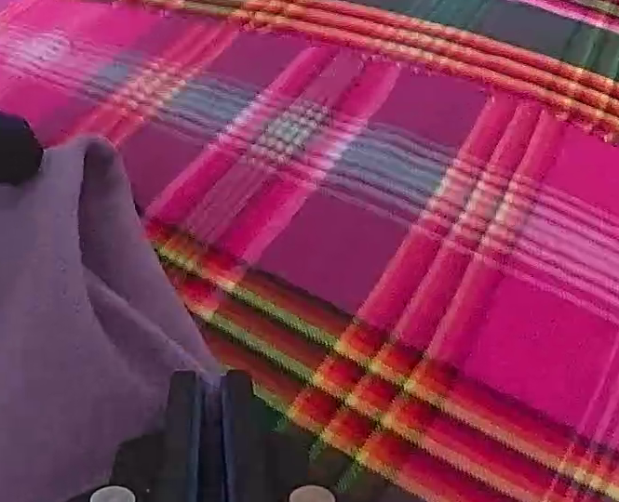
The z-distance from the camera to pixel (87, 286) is 143 mm.
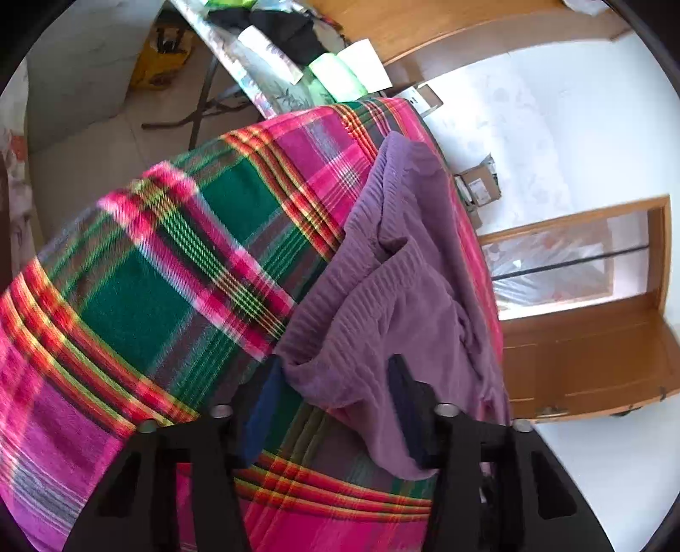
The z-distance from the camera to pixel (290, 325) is 138 mm.
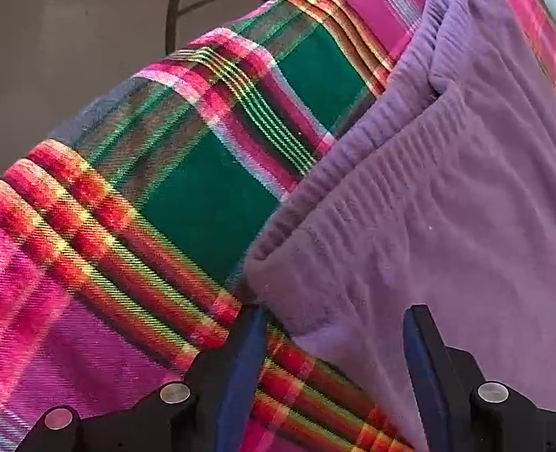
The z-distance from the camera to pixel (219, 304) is 125 mm.
